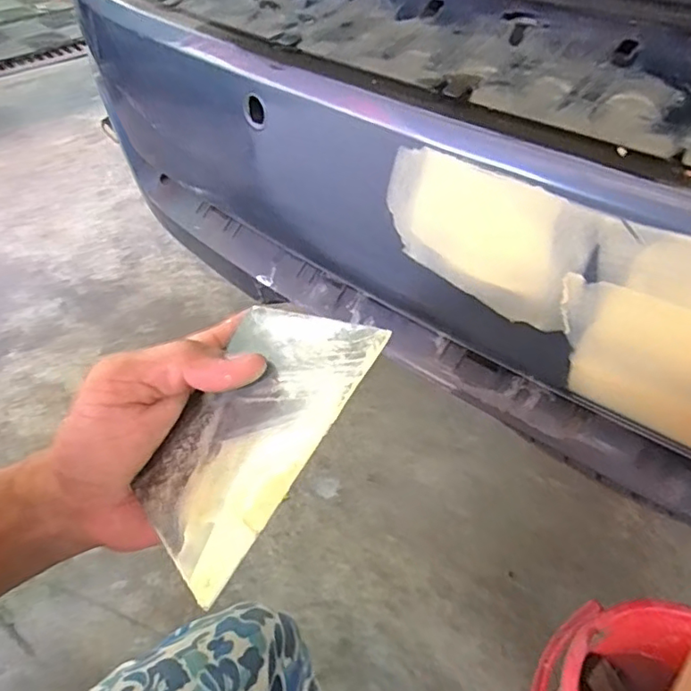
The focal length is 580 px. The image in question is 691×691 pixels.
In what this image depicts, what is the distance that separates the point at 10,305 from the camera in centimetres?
128.8

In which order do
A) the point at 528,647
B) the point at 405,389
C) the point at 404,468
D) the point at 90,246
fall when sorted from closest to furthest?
the point at 528,647 → the point at 404,468 → the point at 405,389 → the point at 90,246

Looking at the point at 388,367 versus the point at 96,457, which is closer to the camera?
the point at 96,457

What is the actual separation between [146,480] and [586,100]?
0.279 meters

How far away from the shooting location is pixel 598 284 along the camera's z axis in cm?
28.0

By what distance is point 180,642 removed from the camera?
0.614m

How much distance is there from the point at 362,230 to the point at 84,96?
2080mm

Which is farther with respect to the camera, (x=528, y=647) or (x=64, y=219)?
(x=64, y=219)

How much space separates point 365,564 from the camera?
2.942 ft

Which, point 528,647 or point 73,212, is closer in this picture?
point 528,647

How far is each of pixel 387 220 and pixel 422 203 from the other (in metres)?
0.030

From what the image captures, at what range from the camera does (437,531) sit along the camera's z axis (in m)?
0.944

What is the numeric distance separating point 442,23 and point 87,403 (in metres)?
0.301

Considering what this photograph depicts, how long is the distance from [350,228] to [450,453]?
2.442ft

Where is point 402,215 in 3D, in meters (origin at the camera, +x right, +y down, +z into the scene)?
(0.033, -0.076, 0.336)

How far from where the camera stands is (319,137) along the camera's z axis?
13.70 inches

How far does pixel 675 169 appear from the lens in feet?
0.833

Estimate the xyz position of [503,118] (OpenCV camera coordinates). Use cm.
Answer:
(7.9, -11.4, 28.9)

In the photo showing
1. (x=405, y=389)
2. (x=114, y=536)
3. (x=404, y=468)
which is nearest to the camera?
(x=114, y=536)

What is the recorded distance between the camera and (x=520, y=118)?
0.937 feet

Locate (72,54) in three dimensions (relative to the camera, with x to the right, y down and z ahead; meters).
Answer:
(-1.121, -1.194, 2.366)

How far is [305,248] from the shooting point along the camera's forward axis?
426 millimetres

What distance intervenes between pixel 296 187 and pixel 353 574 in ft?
2.213
